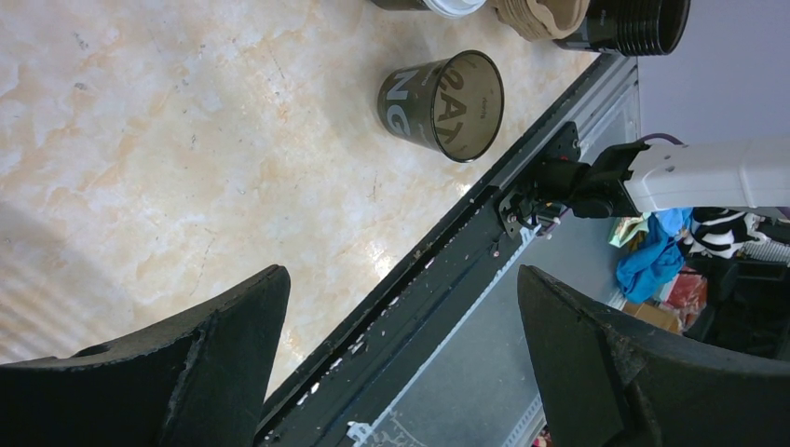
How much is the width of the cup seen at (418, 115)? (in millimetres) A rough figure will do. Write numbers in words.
one hundred eight millimetres
